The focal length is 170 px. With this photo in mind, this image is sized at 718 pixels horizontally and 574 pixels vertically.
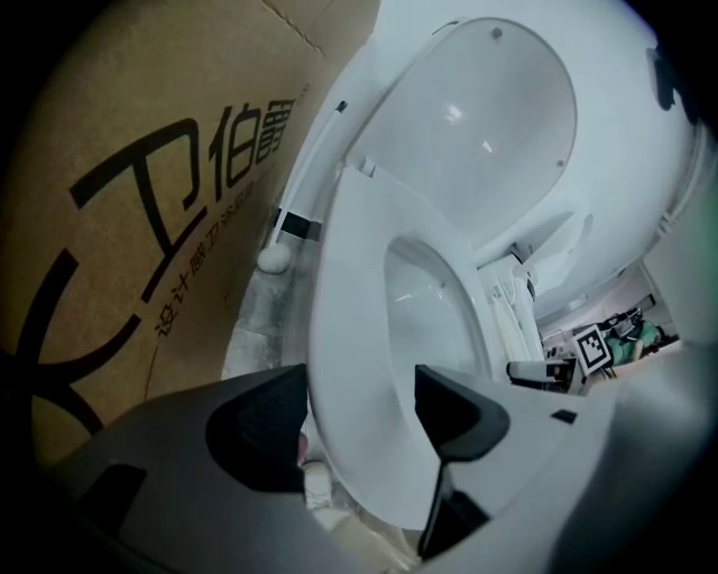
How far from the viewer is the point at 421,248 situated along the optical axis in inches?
10.22

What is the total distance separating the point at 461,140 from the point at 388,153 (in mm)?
117

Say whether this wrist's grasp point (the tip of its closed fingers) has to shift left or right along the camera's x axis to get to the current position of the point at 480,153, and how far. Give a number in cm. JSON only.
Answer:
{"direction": "right", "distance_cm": 18.6}

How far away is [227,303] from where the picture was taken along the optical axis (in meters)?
0.260

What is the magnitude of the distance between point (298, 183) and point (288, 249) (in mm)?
210

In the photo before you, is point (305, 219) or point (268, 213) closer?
point (268, 213)

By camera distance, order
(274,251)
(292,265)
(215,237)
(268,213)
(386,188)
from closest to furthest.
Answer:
(215,237) → (386,188) → (268,213) → (274,251) → (292,265)

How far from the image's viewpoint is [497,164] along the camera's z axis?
207 mm

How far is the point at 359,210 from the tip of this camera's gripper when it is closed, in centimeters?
15.0

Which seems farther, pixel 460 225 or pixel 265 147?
pixel 460 225

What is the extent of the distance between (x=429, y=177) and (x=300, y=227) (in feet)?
1.671

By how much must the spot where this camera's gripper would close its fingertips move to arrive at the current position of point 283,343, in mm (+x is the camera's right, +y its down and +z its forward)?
(-224, 106, 323)

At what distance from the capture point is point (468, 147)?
19.4 centimetres

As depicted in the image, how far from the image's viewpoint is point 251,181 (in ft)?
0.542

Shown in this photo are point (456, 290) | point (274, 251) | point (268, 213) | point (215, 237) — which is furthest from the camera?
point (274, 251)

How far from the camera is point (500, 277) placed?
0.654m

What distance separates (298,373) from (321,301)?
5.0 cm

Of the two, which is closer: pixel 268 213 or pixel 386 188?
pixel 386 188

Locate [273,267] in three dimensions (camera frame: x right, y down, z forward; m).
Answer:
(-0.268, -0.058, 0.481)

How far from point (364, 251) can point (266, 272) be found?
17.80 inches

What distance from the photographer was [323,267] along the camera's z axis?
12.7 cm

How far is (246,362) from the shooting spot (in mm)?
361

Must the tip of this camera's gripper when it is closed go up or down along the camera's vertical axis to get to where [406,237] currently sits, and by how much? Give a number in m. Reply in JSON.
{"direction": "up", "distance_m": 0.119}

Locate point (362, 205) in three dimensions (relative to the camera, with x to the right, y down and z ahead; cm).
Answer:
(0.2, -9.1, 17.9)

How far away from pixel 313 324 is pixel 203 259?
0.416 ft

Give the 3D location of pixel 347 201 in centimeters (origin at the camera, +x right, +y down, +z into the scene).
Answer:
(-1.5, -9.1, 16.9)

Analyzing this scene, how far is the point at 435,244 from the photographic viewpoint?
10.20 inches
